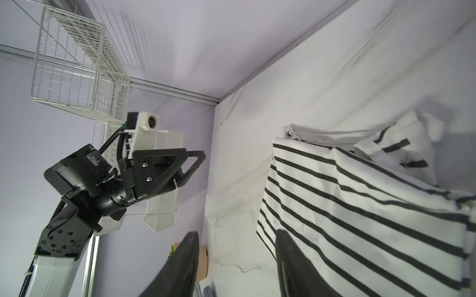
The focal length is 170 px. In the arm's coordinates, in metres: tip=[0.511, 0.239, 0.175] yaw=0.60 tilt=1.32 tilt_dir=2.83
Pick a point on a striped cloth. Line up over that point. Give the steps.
Striped cloth: pixel (384, 232)
Spot straight below the gripper: (375, 231)
Offset right in the image ~ 0.006 m
Offset up in the image ~ 0.000 m
Image right, in the arm's axes = (cos(yaw), sin(yaw)) = (cos(0.60), sin(0.60)) = (0.825, 0.565)
Image up, in the arm's axes = (-sin(yaw), cos(yaw)) = (-0.565, 0.825)
Move = offset right * image right + offset up * image up = 0.006 * (0.825, 0.565) + 0.000 * (-0.565, 0.825) = (0.005, 0.003) m
Target = tip + move = (0.511, 0.239) + (0.005, 0.003) = (0.516, 0.242) m
Distance to move = sqrt(0.005**2 + 0.003**2) = 0.006 m
Lined up to begin with (within 0.02 m)? 0.006 < 0.02, so yes
